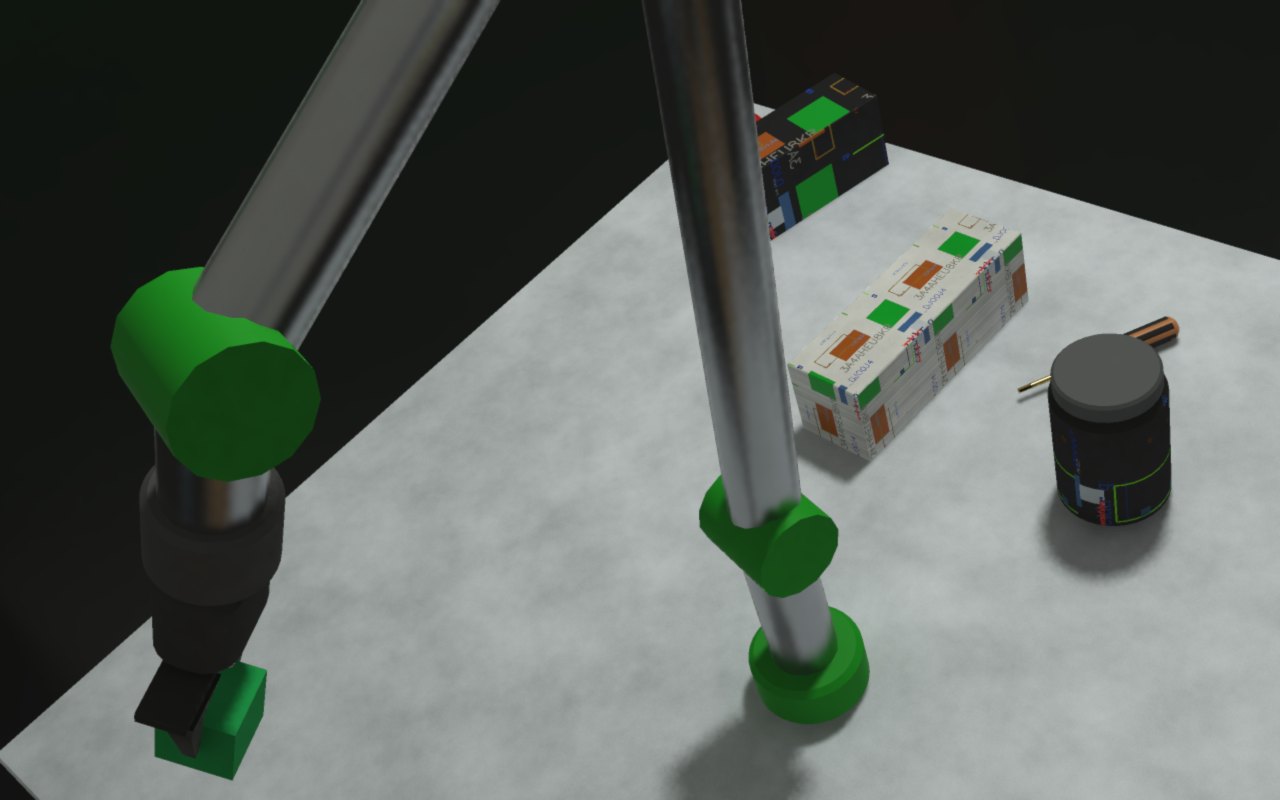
In this image, the depth of the box near x=818, y=149 is roughly 131.4 centimeters.
How much farther the surface at x=443, y=252 is than the jar near x=1110, y=429 from the camera: 152.0 centimeters.
The real-world distance between the box near x=818, y=149 and the jar near x=1110, y=429 is approximately 43.8 centimeters.
The distance between the lens and the surface at x=1207, y=715 is 92.5 centimeters.
